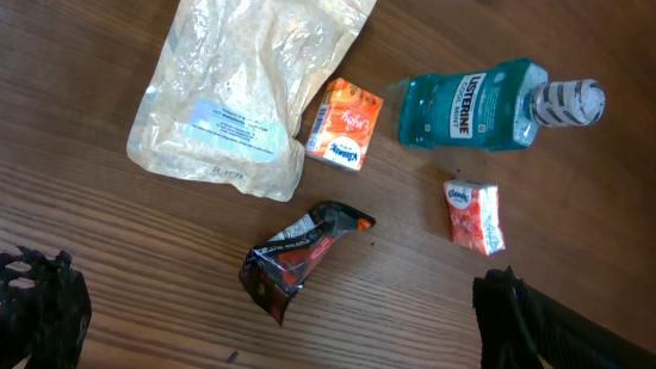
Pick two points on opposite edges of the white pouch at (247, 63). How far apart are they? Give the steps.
Physical size ≈ 13.2 cm
Edge pixels: (168, 35), (317, 89)
Size in pixels = √((317 - 168)² + (89 - 35)²) = 158 px
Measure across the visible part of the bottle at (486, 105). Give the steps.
Physical size ≈ 17.3 cm
Edge pixels: (400, 112), (604, 97)
Size in pixels = √((604 - 400)² + (112 - 97)²) = 205 px
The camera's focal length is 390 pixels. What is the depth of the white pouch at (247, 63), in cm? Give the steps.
Distance = focal length × physical size / size in pixels = 390 × 13.2 / 158 = 32.6 cm
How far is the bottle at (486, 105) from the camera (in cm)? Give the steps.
Distance = focal length × physical size / size in pixels = 390 × 17.3 / 205 = 32.9 cm
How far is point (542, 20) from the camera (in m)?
0.487
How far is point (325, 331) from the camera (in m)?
0.389
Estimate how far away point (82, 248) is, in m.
0.302
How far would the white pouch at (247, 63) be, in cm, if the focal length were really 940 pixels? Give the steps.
Distance = focal length × physical size / size in pixels = 940 × 13.2 / 158 = 78.5 cm
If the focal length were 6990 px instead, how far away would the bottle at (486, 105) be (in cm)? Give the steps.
Distance = focal length × physical size / size in pixels = 6990 × 17.3 / 205 = 589.9 cm
